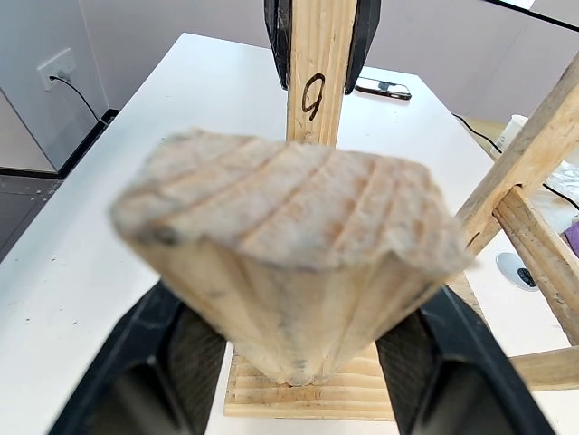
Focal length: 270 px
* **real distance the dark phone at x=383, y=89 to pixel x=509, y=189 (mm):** 563
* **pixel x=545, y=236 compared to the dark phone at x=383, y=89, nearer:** pixel x=545, y=236
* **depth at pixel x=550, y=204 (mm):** 444
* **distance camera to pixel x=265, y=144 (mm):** 64
